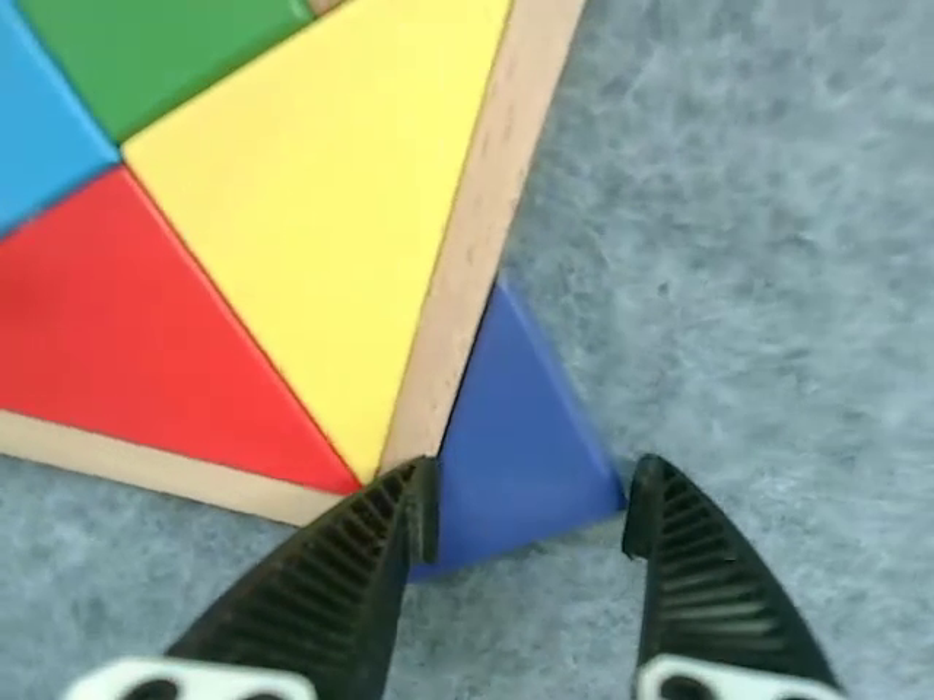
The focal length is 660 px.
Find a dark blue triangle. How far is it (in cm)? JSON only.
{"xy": [515, 433], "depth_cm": 11.6}
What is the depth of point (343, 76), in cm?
8.9
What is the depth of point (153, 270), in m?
0.101
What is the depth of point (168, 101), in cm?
9.1
